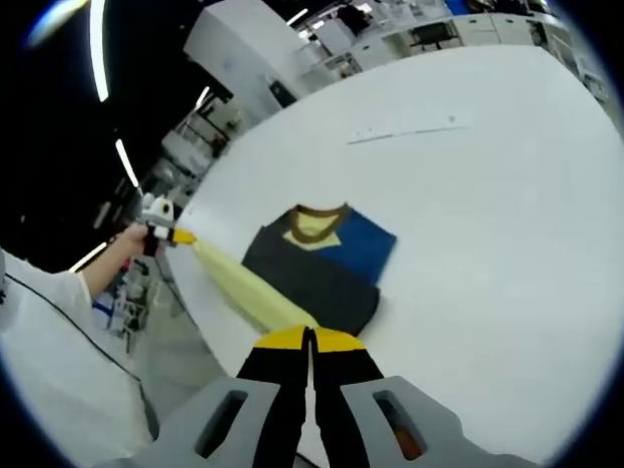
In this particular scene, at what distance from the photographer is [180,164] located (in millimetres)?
5284

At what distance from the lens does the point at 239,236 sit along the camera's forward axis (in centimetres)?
58.3

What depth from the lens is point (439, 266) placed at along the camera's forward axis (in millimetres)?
216

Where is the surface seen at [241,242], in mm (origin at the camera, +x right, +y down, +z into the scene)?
(-190, 22, 555)

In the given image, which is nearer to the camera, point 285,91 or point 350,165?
point 350,165

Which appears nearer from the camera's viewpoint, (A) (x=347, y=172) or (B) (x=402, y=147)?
(B) (x=402, y=147)

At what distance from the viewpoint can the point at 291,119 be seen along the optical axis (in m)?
0.938

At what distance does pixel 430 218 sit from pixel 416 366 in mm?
185

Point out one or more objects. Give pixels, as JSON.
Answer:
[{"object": "white table", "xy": [494, 193]}]

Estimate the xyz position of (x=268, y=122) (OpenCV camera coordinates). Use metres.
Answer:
(-0.287, -0.746, 1.269)

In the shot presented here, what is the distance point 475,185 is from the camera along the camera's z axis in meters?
0.226

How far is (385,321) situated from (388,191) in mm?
202

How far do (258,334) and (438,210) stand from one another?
0.344 metres

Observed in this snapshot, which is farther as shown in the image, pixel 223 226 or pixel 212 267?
pixel 223 226

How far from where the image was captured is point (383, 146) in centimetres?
39.6

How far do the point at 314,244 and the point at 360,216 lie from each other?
90 millimetres

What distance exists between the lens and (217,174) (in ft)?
4.533

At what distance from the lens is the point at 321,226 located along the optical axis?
372mm
